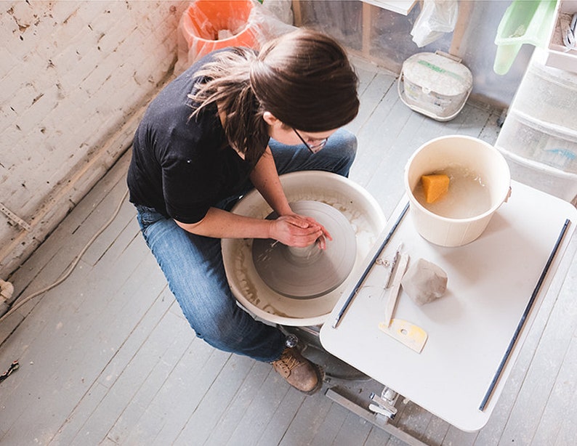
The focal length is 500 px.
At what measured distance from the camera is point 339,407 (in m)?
1.59

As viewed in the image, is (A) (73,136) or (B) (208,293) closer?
(B) (208,293)

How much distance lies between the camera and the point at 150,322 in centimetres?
180

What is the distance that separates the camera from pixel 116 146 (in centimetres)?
211

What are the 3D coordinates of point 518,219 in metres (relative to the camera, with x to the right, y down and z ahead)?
(0.50, -0.01, 1.09)

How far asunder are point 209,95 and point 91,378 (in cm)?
117

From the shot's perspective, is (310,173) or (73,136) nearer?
(310,173)

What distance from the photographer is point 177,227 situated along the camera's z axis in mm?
1379

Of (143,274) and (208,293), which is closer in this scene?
(208,293)

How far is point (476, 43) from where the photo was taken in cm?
194

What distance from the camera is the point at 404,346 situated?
991 millimetres

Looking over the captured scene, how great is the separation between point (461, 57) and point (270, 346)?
4.57 feet

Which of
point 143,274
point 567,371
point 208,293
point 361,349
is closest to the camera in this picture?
point 361,349

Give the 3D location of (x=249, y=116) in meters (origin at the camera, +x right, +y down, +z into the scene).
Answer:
(-0.08, -0.22, 1.02)

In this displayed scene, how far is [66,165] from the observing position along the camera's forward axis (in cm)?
195

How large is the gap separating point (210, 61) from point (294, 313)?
69 cm

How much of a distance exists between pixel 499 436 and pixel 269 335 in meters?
0.76

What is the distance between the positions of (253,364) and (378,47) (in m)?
1.45

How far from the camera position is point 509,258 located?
1.05 metres

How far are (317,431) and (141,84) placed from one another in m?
1.54

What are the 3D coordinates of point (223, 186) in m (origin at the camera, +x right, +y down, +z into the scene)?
(-0.16, -0.09, 1.25)

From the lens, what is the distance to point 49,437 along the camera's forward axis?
1.65 metres

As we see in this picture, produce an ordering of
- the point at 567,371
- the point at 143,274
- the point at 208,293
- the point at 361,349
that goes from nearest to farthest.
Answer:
the point at 361,349 < the point at 208,293 < the point at 567,371 < the point at 143,274
